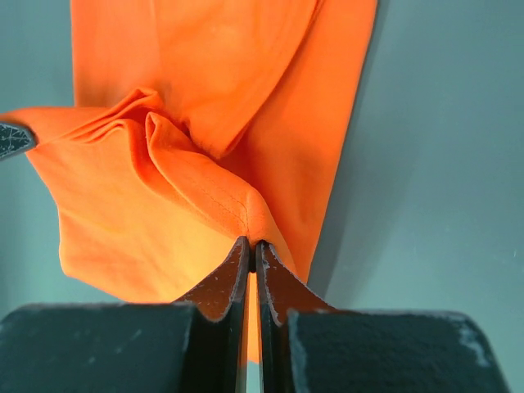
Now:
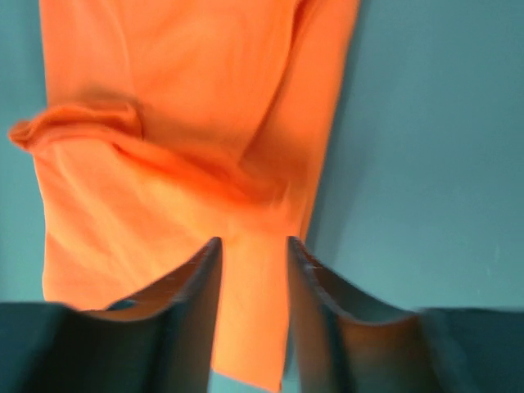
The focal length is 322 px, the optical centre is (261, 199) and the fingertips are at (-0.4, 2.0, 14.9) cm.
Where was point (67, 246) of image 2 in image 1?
[83, 224]
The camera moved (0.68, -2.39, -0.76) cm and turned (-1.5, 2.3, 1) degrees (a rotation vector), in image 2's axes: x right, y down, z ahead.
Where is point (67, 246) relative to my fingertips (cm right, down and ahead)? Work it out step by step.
In image 1: (83, 224)
Lens distortion: small
Corrected for the turn = (83, 224) rotated by (1.5, -2.3, -1) degrees = (66, 219)
Parallax in y = 219 − 246 = -27 px
Pixels from centre = 219 − 199 = 20 px
Depth = (focal length × move down − pixels from centre × move ahead) / parallax = (322 × (-2.39) − 20 × (-0.76)) / (-27) = (-769.58 − (-15.2)) / (-27) = -754.38 / (-27) = 27.9 cm
Right of the camera ≈ -17.0 cm
Down from the camera ≈ 4.2 cm
From the fingertips = (right, down, depth) − fingertips = (-17.0, 4.2, 27.9) − (-0.4, 2.0, 14.9) = (-16.6, 2.2, 13.0) cm
If I closed now, would that point be between the fingertips? no
